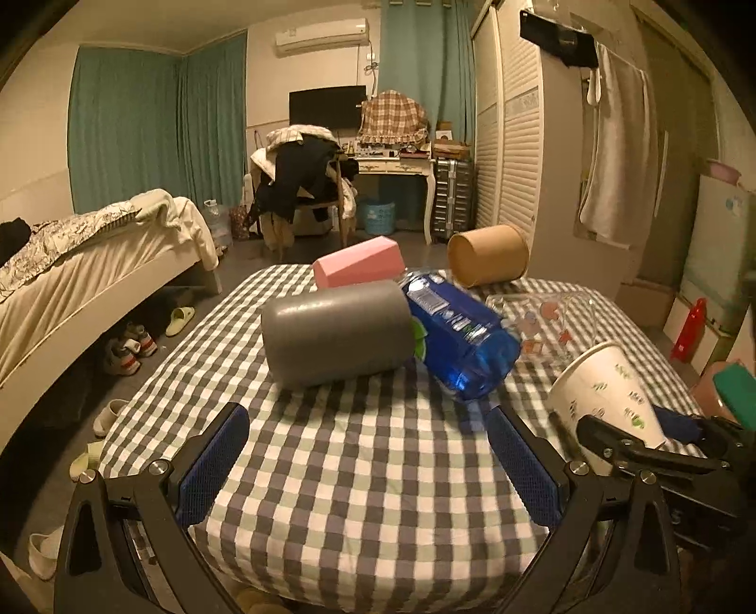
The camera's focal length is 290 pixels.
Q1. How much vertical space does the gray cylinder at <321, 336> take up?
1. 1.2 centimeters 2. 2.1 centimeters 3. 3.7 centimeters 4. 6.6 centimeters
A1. 4

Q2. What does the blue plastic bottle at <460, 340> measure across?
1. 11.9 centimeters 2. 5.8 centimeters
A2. 2

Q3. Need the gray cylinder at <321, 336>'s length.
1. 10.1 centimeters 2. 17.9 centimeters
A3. 1

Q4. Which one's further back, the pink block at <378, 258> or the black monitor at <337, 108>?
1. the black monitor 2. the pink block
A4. 1

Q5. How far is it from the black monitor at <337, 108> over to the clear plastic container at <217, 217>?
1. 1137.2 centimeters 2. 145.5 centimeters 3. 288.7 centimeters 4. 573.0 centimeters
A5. 2

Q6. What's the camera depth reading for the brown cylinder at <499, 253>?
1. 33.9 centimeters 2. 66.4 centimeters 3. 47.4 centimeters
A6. 1

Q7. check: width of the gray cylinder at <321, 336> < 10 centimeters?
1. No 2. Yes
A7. 2

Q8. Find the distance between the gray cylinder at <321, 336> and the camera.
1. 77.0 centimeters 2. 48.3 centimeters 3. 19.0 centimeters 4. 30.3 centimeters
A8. 3

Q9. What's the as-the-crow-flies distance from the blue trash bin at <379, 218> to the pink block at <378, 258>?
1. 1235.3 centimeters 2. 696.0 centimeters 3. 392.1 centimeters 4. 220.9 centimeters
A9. 4

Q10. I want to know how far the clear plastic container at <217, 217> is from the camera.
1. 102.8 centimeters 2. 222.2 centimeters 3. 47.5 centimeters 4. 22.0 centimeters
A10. 2

